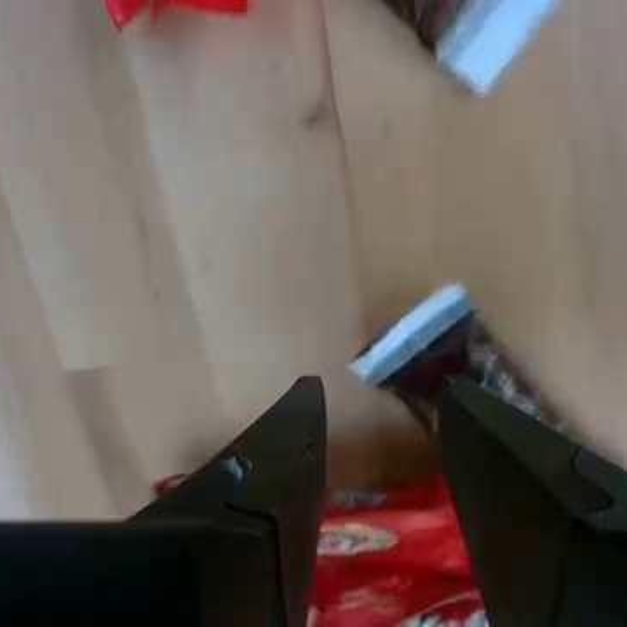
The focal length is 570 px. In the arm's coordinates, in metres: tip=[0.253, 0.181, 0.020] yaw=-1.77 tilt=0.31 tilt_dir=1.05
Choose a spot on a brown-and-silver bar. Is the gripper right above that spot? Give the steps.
Brown-and-silver bar: at (441, 349)
Spot straight below the gripper: (411, 376)
Offset right in the image ≈ 0.006 m
Offset up in the image ≈ 0.006 m
Image right, in the arm's axes = (cos(yaw), sin(yaw)) = (cos(-1.77), sin(-1.77)) = (-0.198, -0.980)
Image up, in the arm's axes = (-sin(yaw), cos(yaw)) = (0.980, -0.198)
Move = offset right × image right + offset up × image up = 0.006 × (-0.198, -0.980) + 0.006 × (0.980, -0.198) = (0.005, -0.007) m
Goal = tip + move = (0.253, 0.181) + (0.005, -0.007) = (0.258, 0.174) m
Length of the move = √(0.005² + (-0.007)²) = 0.009 m
Lined up (within 0.02 m)? 0.009 < 0.02, so yes
